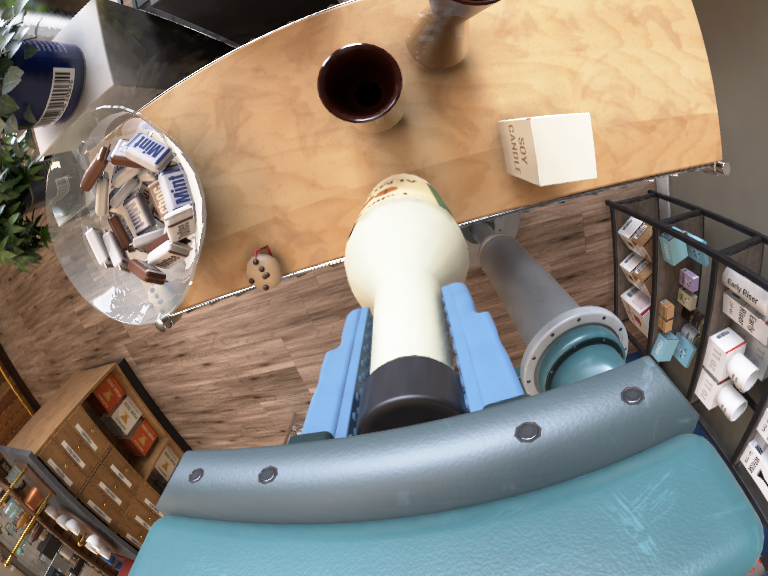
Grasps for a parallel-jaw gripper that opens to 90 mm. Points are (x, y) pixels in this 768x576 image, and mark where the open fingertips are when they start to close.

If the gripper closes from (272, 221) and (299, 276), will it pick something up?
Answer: No

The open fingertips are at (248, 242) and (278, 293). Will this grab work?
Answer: Yes

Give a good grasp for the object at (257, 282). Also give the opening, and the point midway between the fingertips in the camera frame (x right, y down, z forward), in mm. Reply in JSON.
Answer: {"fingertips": [[245, 249], [286, 287]], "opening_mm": 70, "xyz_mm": [-146, -24, 417]}

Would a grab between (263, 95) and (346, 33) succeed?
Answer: No

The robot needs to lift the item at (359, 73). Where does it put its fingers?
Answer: [[320, 119], [408, 60]]

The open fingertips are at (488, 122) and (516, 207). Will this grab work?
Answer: No

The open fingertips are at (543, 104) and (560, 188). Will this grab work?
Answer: Yes

